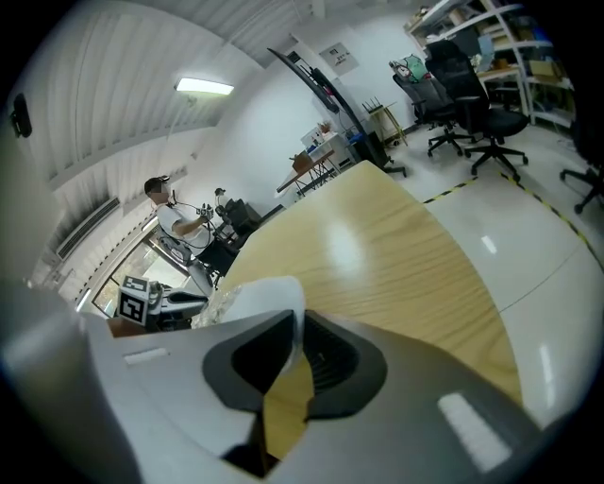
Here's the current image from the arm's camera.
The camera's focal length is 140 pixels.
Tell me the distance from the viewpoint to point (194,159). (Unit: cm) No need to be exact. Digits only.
323
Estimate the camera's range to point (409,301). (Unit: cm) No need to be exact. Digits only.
10
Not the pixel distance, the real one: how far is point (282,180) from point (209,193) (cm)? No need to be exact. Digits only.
241
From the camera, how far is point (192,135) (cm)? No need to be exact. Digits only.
247
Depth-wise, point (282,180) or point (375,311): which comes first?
point (375,311)
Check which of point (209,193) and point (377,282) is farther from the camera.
point (209,193)
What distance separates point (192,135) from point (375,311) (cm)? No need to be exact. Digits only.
439
